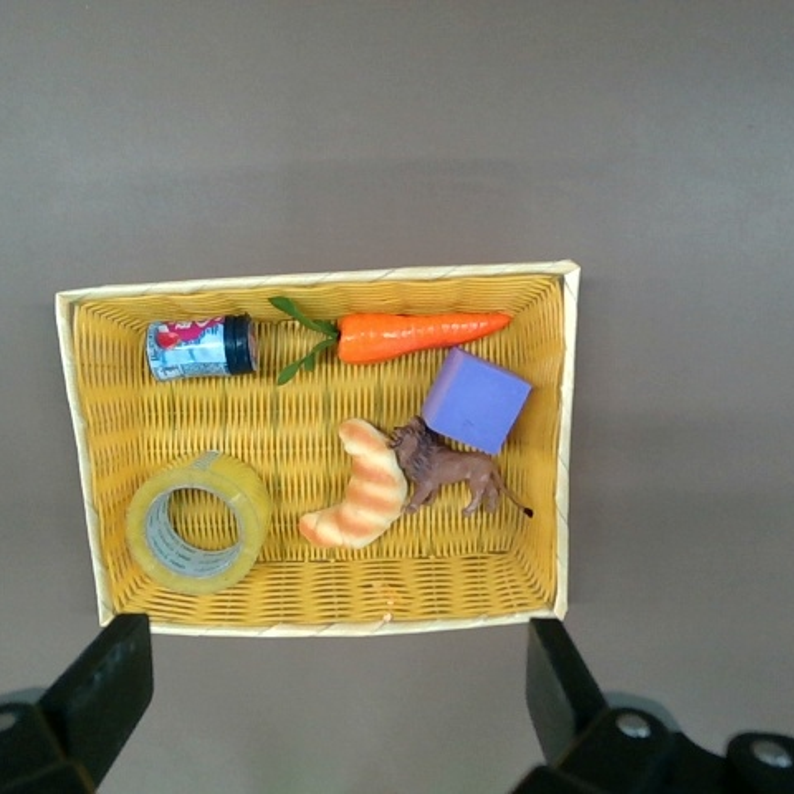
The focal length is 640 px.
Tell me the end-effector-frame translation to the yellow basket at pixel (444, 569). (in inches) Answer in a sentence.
Move 2.5 in to the right, 5.3 in down and 15.1 in forward.

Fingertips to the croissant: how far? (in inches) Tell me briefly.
The croissant is 14.4 in away.

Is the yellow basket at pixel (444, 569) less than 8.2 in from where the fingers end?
No.

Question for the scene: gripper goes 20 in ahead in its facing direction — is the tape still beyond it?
No.

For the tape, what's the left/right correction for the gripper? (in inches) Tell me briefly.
Looks like 6.1 in to the left.

